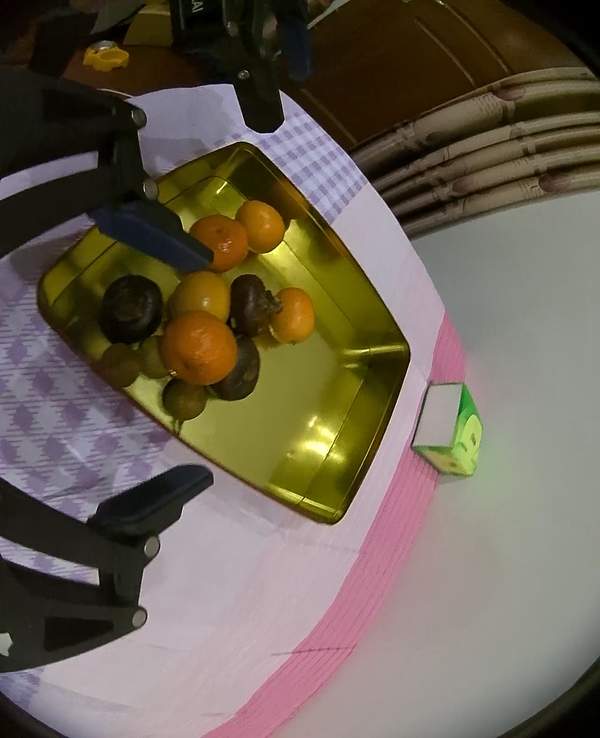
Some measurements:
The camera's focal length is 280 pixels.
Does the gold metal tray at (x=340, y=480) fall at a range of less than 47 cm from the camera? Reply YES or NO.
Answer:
YES
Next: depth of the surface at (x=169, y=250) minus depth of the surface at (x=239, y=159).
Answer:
-8.3 cm
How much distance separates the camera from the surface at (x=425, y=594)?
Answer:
27.2 cm
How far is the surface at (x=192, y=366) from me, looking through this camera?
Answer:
12.8 cm
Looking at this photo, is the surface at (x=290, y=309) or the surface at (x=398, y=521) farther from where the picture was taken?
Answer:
the surface at (x=398, y=521)
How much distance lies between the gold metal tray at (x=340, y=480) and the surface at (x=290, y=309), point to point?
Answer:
13.5 cm
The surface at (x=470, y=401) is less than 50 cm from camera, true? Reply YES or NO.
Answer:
YES
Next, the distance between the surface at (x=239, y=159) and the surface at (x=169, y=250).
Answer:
14.1 cm
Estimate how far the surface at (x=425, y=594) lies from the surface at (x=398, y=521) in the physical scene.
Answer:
13.7 cm
